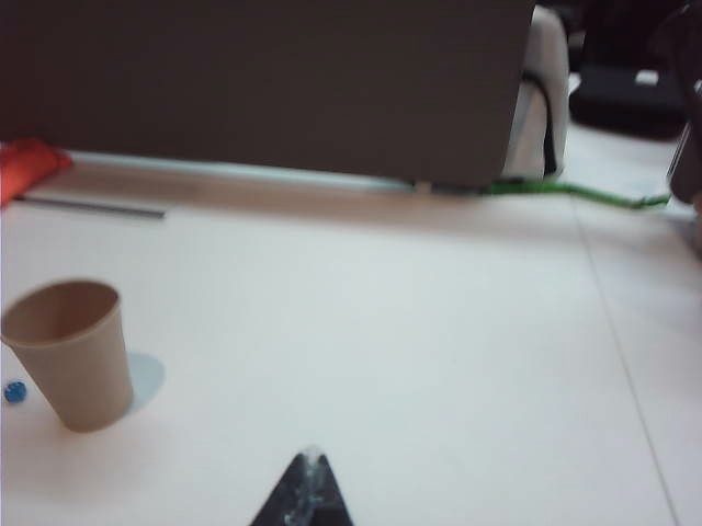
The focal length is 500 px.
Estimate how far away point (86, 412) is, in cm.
36.0
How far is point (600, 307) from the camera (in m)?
0.50
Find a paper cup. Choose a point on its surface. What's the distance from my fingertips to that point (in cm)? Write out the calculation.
Where the fingertips would meet: at (310, 455), depth ≈ 9.6 cm
Paper cup: at (61, 329), depth ≈ 38.0 cm
Forward = object depth - fingertip depth = 38.0 - 9.6 = 28.4 cm
Right of the fingertips ≈ -21.5 cm
Down from the fingertips ≈ 1.4 cm
Total distance = √(forward² + right² + down²) = √(28.4² + (-21.5)² + 1.4²) = 35.6 cm
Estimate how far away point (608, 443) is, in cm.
36.7
